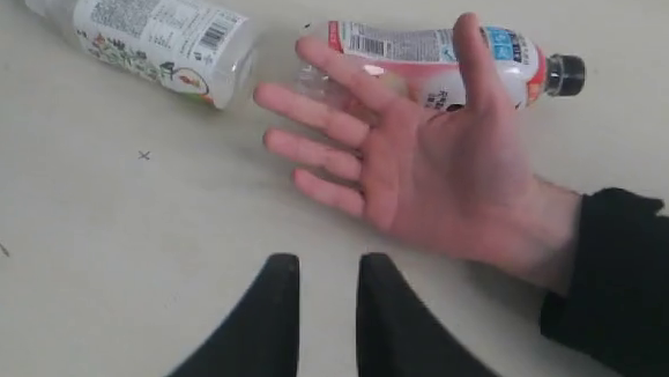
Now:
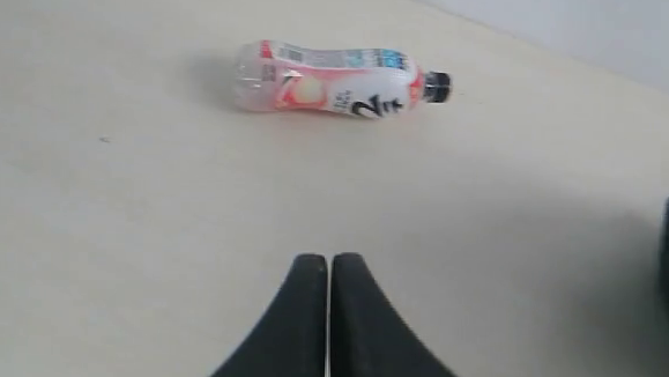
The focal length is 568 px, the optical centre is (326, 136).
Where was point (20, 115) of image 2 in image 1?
[47, 124]
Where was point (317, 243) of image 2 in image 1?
hidden
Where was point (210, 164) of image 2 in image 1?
[270, 188]
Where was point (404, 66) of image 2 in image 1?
[521, 56]
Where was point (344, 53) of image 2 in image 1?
[440, 38]
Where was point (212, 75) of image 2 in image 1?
[270, 55]
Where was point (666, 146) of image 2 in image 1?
out of view
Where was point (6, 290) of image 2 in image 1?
[43, 367]
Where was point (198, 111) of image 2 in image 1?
[253, 110]
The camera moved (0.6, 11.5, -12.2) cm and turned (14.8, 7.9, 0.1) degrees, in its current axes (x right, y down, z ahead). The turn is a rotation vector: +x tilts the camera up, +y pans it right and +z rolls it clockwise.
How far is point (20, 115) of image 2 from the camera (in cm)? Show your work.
Match in image 1: (47, 124)
Lens distortion: small
With the camera's turn undone = (47, 124) rotated by (-14.8, -7.9, -0.1) degrees = (-69, 280)
Parallax in y = 280 - 115 = 165 px
Pixels from centre = 280 - 136 = 144 px
Depth = (focal length * move down - pixels from centre * move ahead) / parallax = (568 * 11.5 - 144 * (-12.2)) / 165 = (6532 - (-1756.8)) / 165 = 8288.8 / 165 = 50.2 cm
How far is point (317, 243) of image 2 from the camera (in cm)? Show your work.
Match in image 1: hidden, so can't triangulate
Estimated depth: about 46.3 cm
